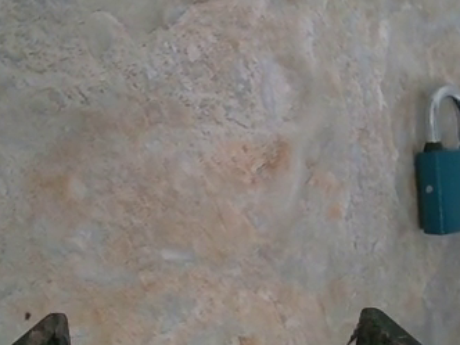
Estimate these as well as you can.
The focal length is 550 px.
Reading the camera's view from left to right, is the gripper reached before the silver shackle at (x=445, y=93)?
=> yes
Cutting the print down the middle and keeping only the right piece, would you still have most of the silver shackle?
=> yes
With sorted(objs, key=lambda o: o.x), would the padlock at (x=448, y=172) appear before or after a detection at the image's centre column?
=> after
